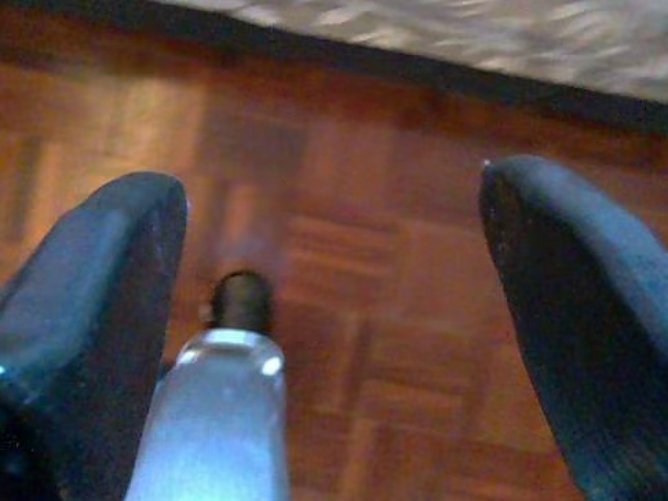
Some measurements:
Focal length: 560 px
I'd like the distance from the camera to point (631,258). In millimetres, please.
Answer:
65 millimetres
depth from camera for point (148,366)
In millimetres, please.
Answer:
80 millimetres
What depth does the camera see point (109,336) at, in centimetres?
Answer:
6.4 centimetres
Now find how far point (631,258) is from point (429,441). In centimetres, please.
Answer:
72.0 centimetres
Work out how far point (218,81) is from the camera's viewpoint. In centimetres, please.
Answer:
64.2 centimetres
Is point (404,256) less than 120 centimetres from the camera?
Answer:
yes
